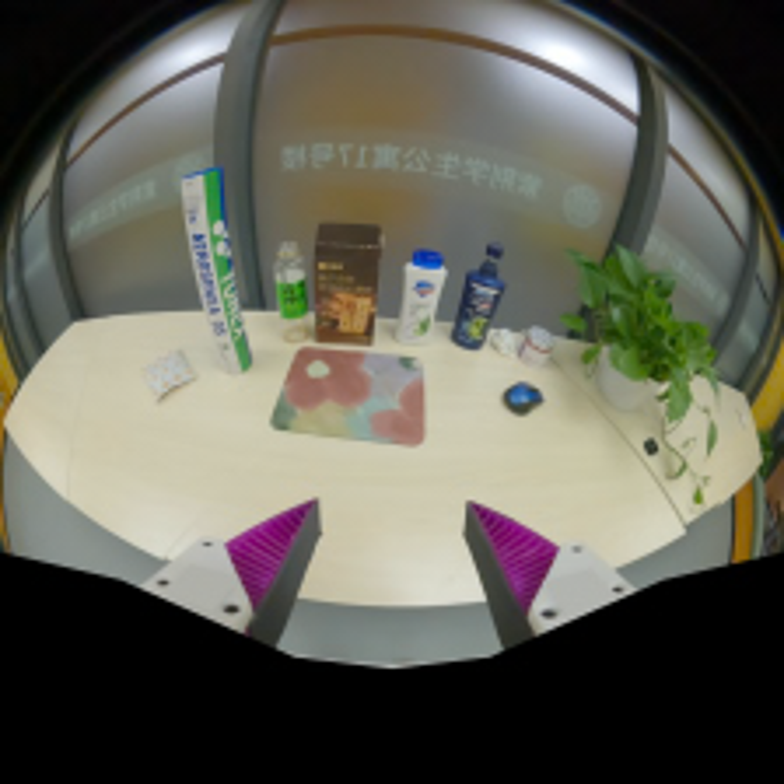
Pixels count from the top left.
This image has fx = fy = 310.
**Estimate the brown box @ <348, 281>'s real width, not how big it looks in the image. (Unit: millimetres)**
It's about 108mm across.

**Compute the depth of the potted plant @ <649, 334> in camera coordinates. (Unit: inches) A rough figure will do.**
Roughly 18in from the viewpoint.

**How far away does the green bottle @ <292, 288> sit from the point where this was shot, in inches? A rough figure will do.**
21in, roughly.

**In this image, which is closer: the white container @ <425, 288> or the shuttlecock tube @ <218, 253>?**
The shuttlecock tube is nearer.

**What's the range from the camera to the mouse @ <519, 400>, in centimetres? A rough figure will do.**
Close to 53cm.

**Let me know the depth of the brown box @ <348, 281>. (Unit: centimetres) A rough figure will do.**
Roughly 52cm from the viewpoint.

